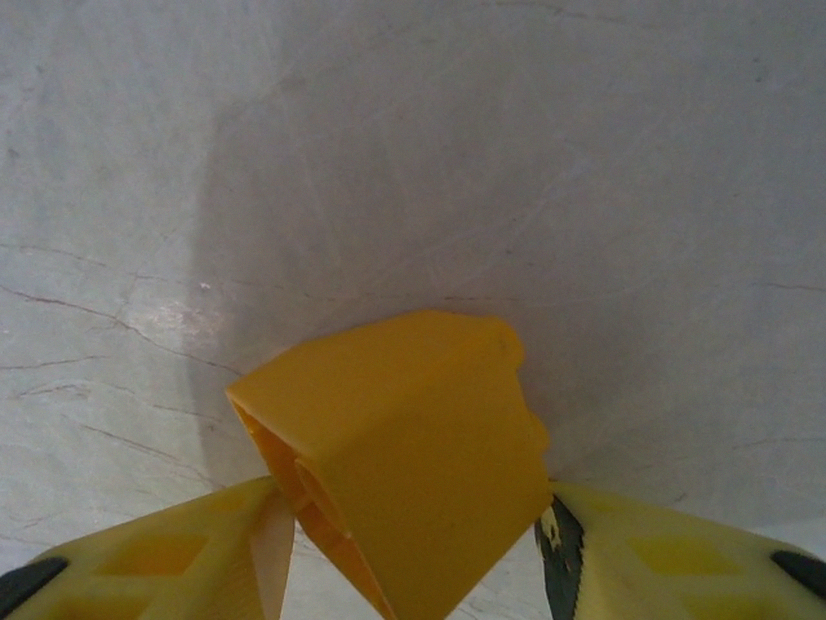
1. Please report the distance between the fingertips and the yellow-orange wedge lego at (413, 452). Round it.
About 4 centimetres.
